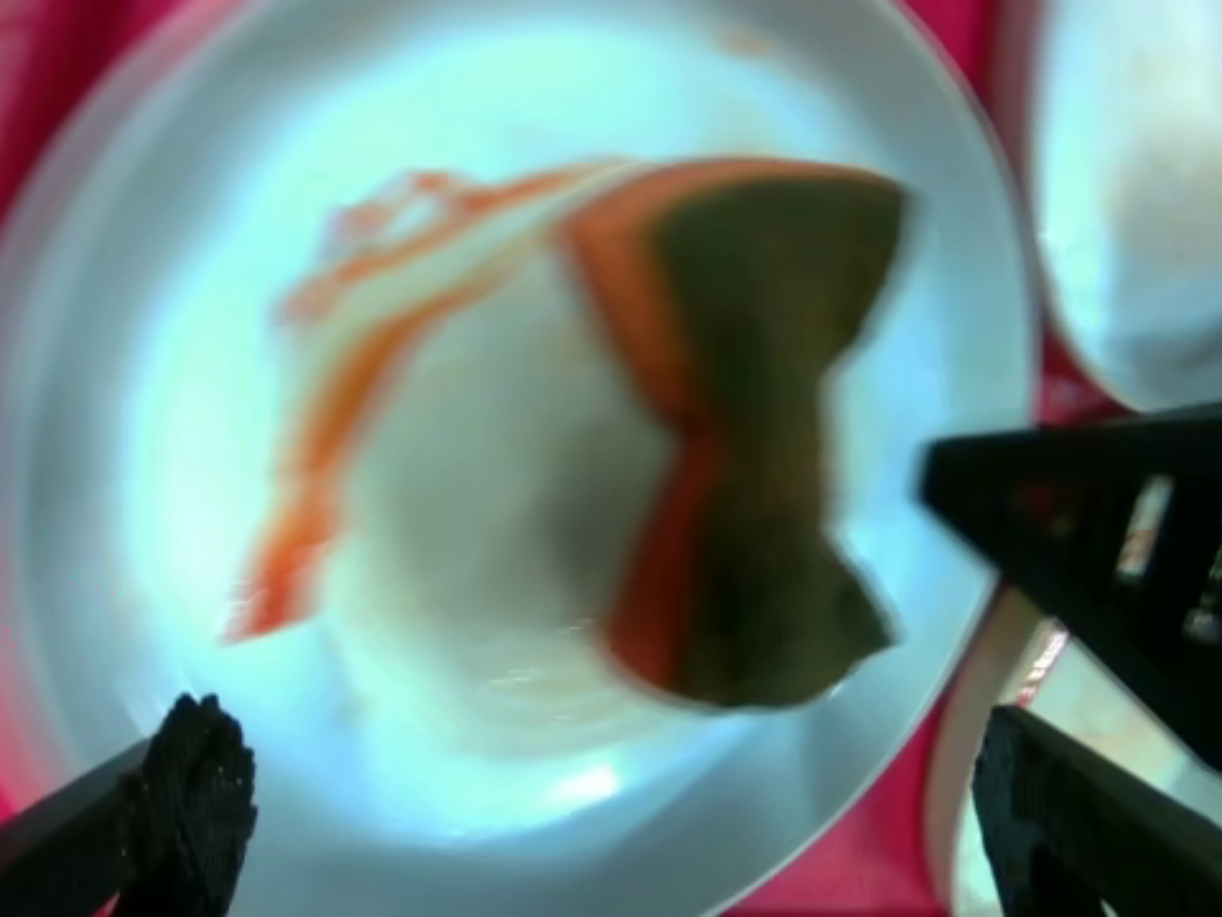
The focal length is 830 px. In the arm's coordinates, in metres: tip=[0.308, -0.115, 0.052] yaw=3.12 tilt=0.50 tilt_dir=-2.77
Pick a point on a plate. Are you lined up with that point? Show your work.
Plate: pixel (286, 100)
Spot straight below the gripper: (458, 572)
Error right in the image ≈ -0.023 m
Error up in the image ≈ 0.076 m
Image right, in the arm's axes = (cos(yaw), sin(yaw)) = (cos(3.12), sin(3.12)) = (-1.000, 0.022)
Image up, in the arm's axes = (-sin(yaw), cos(yaw)) = (-0.022, -1.000)
Move = error right × image right + error up × image up = -0.023 × (-1.000, 0.022) + 0.076 × (-0.022, -1.000) = (0.021, -0.077) m
Target = tip + move = (0.308, -0.115) + (0.021, -0.077) = (0.329, -0.192) m
Length of the move = √(0.021² + (-0.077)²) = 0.080 m
Lined up (within 0.02 m)? 0.080 ≥ 0.02, so no
